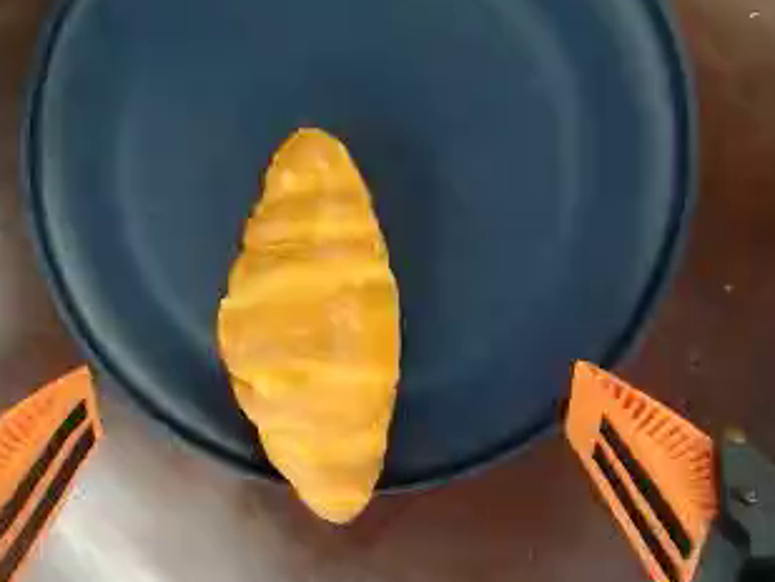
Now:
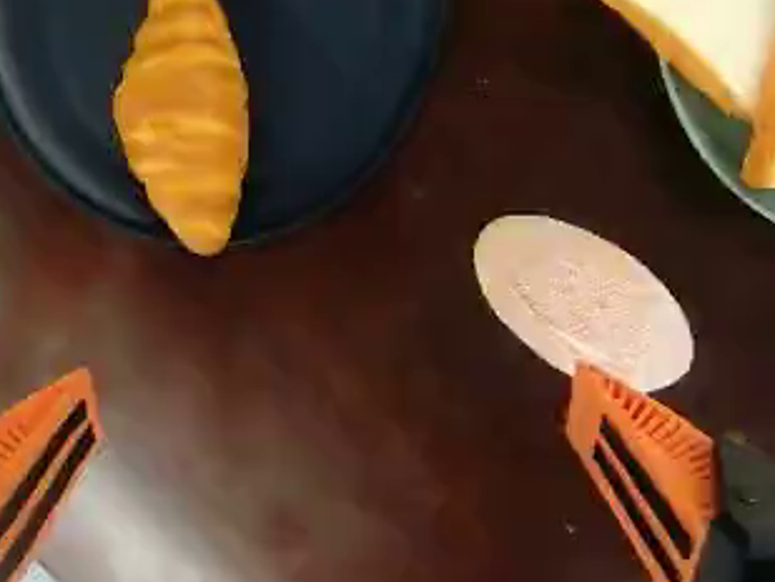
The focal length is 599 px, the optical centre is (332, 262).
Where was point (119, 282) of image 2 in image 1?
[208, 513]
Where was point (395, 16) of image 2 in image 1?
[610, 200]
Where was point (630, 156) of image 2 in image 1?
out of view
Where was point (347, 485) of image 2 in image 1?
out of view
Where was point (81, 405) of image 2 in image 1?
on the gripper
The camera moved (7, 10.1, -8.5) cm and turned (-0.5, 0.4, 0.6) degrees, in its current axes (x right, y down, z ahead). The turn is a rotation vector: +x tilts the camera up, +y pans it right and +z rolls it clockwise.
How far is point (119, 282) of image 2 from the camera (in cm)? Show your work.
Match in image 1: (208, 513)
Lens distortion: small
Without the rotation = (208, 513) rotated by (0.5, -0.4, -0.6) degrees = (207, 509)
Disparity in y = 509 - 282 = 227 px
Pixels from centre = 509 - 262 = 247 px
Depth = (focal length * move down - pixels from centre * move ahead) / disparity = (599 * 10.1 - 247 * (-8.5)) / 227 = (6049.9 - (-2099.5)) / 227 = 8149.4 / 227 = 35.9 cm
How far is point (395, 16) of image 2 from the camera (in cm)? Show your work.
Match in image 1: (610, 200)
Lens distortion: small
Without the rotation = (610, 200) rotated by (0.5, -0.4, -0.6) degrees = (605, 192)
Disparity in x = 605 - 395 = 210 px
Pixels from centre = 605 - 332 = 273 px
Depth = (focal length * move right - pixels from centre * move ahead) / disparity = (599 * 7 - 273 * (-8.5)) / 210 = (4193 - (-2320.5)) / 210 = 6513.5 / 210 = 31.0 cm
